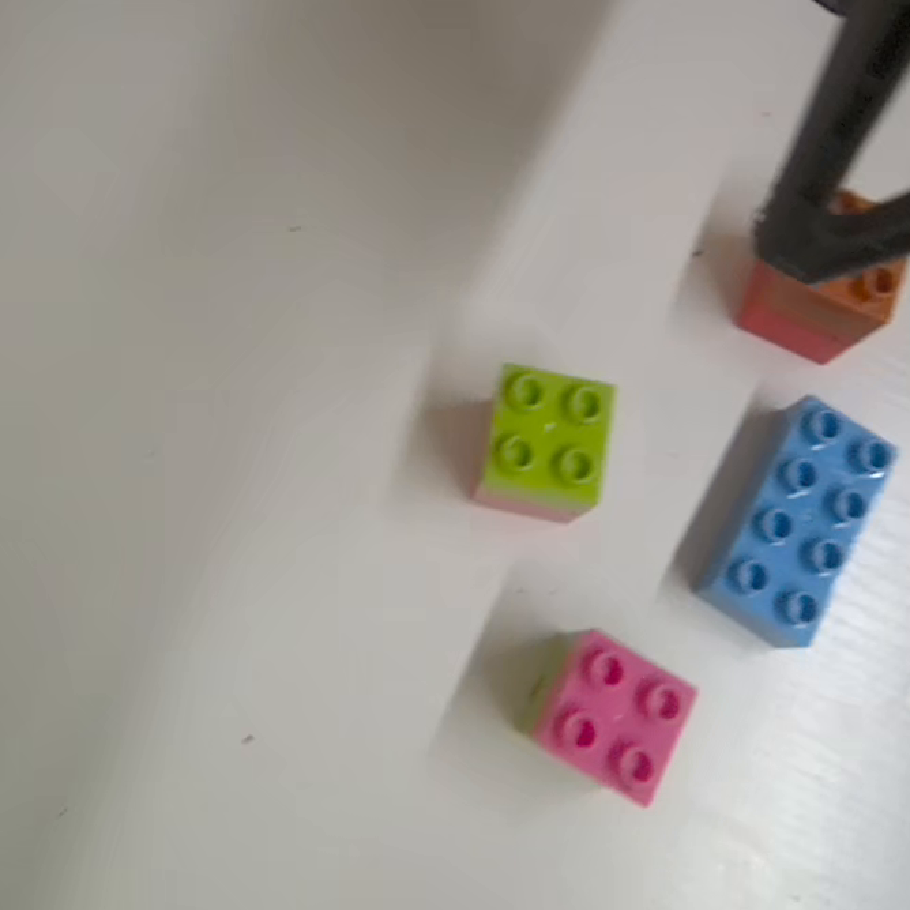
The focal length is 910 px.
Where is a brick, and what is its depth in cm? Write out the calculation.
Location: (612, 707)
Opposite edges: (544, 675), (673, 749)
Size in the image = sqrt((673 - 544)^2 + (749 - 675)^2) = 149 px
Physical size: about 3.7 cm
Distance from the camera = focal length * physical size / size in the image = 910 * 3.7 / 149 = 22.6 cm
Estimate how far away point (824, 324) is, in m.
0.275
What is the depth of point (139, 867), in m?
0.256
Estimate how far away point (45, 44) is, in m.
0.301
